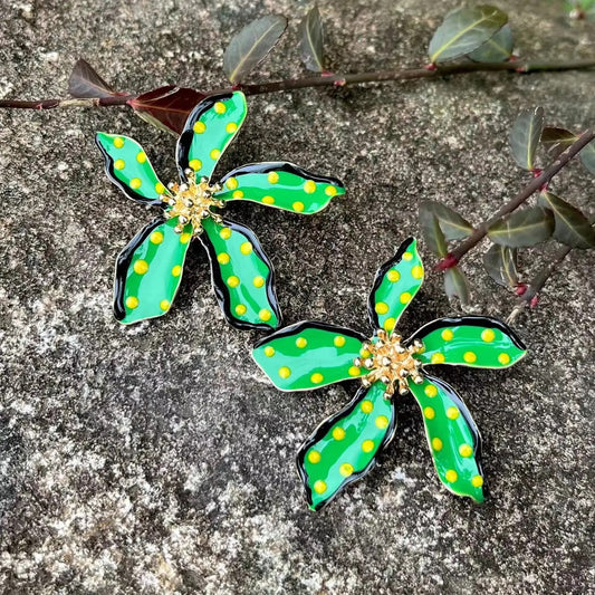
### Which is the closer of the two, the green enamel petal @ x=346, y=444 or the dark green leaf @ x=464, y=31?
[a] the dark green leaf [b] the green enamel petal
[b]

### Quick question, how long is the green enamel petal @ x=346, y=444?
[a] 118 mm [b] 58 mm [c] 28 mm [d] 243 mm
[c]

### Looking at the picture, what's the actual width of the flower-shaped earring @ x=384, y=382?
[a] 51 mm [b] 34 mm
[a]

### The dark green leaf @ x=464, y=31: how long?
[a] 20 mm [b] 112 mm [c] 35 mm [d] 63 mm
[a]

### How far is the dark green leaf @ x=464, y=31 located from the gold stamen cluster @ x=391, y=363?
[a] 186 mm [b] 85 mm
[b]

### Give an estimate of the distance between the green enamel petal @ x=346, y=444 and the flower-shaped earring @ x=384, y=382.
15 mm

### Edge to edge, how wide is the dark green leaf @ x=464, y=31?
10 mm

